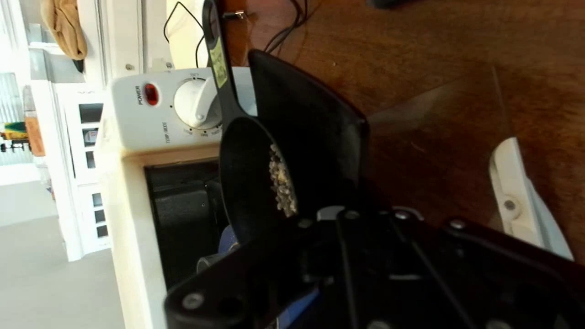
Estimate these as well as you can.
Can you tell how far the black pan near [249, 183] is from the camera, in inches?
roughly 9.0 inches
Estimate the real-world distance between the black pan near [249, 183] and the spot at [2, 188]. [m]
roughly 2.515 metres
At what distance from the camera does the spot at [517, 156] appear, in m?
roughly 0.187 metres
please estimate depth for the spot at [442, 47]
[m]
roughly 0.242 metres
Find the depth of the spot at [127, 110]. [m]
roughly 0.234 metres
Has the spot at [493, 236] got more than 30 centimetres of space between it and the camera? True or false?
false
